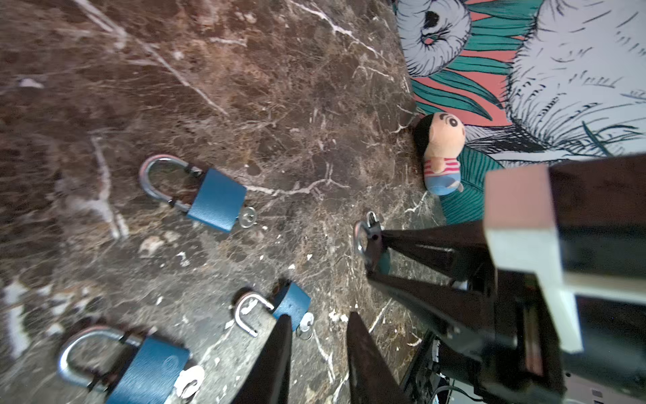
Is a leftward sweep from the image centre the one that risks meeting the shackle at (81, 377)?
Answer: yes
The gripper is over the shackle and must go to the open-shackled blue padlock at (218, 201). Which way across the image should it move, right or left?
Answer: right
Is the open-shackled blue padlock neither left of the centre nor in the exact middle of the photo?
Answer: no
